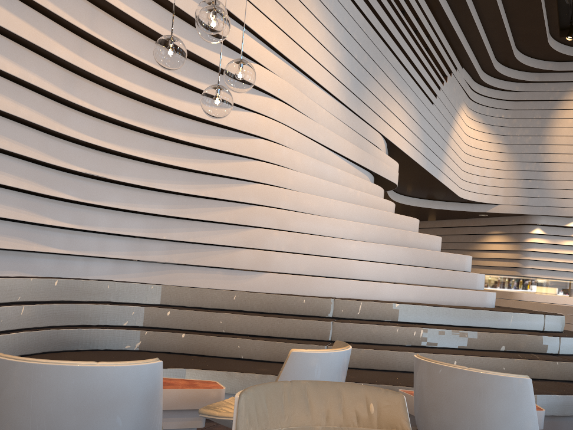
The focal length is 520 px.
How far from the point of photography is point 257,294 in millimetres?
4244

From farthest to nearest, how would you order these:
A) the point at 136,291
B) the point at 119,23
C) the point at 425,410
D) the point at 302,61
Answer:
the point at 302,61
the point at 136,291
the point at 119,23
the point at 425,410

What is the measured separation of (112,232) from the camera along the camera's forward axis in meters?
3.80

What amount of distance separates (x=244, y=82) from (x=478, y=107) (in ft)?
30.9

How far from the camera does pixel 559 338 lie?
4.73 meters

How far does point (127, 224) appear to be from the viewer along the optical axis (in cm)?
388

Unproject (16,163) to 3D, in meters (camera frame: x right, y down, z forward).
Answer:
(-1.56, -0.29, 3.03)

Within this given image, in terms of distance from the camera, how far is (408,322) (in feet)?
14.9

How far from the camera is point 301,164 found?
471cm

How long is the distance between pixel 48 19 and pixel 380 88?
14.2ft

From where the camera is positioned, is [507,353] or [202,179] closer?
[202,179]

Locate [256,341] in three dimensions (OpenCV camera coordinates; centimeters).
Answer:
(-24, 99, 398)

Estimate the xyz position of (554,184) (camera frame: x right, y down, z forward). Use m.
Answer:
(5.44, -0.60, 10.80)

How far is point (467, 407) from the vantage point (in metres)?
2.16

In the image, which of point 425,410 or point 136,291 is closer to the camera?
point 425,410

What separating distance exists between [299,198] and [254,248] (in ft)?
2.05

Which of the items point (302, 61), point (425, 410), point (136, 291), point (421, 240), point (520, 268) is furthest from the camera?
point (520, 268)

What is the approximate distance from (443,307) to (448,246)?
873cm

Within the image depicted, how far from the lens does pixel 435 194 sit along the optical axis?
1054cm

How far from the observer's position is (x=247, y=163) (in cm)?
424

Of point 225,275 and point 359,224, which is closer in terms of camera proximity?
point 225,275

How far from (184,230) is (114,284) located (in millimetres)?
680

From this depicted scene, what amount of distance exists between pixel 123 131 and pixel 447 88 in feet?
23.0
